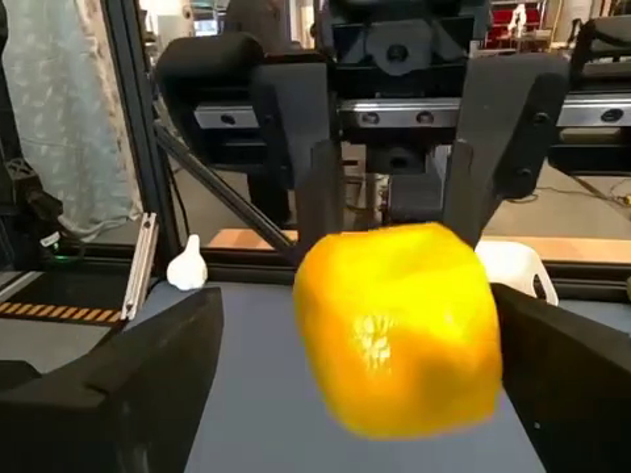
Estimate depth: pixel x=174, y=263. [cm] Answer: 59.4 centimetres.
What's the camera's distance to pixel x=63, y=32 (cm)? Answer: 268.5 centimetres.
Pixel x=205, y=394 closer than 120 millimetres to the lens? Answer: Yes.
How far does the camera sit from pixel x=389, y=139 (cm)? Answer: 17.1 centimetres.
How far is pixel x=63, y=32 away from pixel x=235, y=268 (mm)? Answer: 2878 millimetres.
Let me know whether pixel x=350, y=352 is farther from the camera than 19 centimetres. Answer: No.
